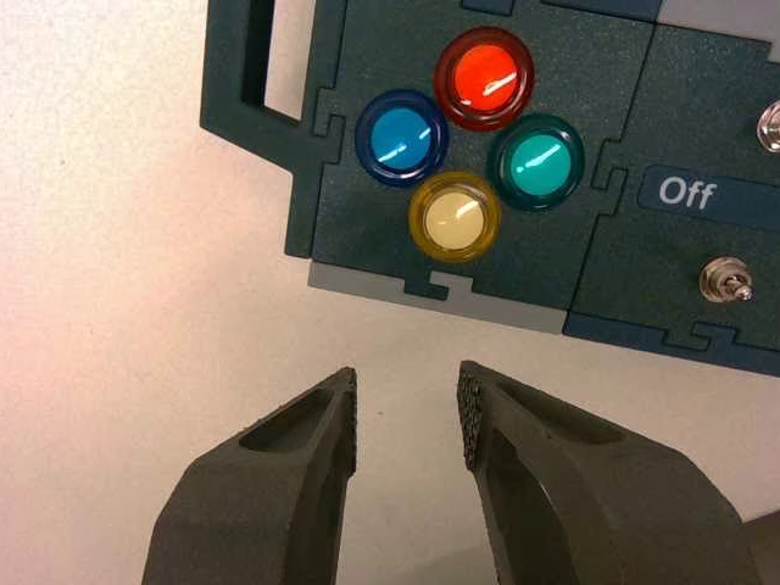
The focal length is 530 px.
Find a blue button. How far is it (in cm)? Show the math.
Location: (402, 137)
Opposite edges: (359, 163), (439, 113)
Apparent size = sqrt((439 - 359)^2 + (163 - 113)^2) = 94 px
Actual size ≈ 3.1 cm
Distance = focal length * actual size / apparent size = 530 * 3.1 / 94 = 17.5 cm
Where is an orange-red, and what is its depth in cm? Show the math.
Location: (483, 76)
Opposite edges: (447, 117), (522, 42)
Apparent size = sqrt((522 - 447)^2 + (117 - 42)^2) = 106 px
Actual size ≈ 3.2 cm
Distance = focal length * actual size / apparent size = 530 * 3.2 / 106 = 16.0 cm
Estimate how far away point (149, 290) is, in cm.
30.3
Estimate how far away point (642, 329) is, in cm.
19.4
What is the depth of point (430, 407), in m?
0.31
